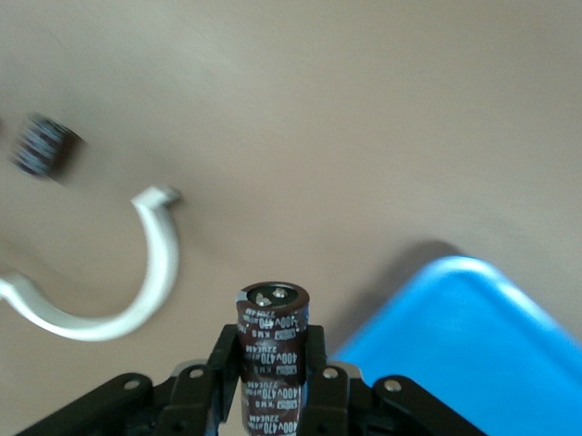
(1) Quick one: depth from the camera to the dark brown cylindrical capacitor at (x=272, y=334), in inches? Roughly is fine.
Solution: about 5 inches
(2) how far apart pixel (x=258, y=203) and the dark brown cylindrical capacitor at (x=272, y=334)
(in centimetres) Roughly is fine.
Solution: about 19 centimetres
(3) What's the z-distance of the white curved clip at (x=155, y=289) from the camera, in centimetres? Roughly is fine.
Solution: about 31 centimetres
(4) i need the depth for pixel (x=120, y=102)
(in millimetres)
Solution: about 311 millimetres
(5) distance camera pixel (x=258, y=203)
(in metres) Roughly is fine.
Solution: about 0.31 metres
